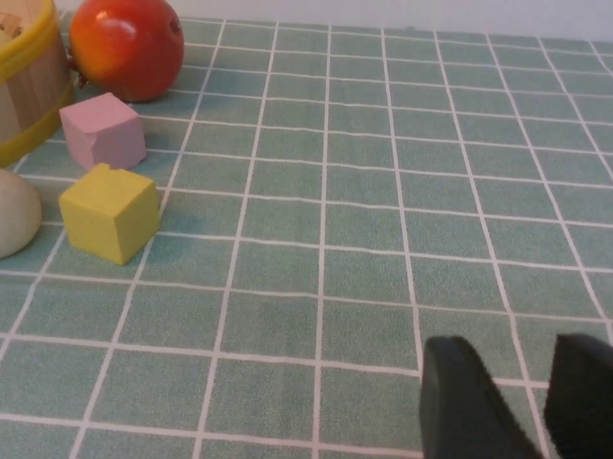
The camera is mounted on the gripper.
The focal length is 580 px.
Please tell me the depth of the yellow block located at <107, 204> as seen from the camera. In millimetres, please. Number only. 290
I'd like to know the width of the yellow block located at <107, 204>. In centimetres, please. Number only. 5.3
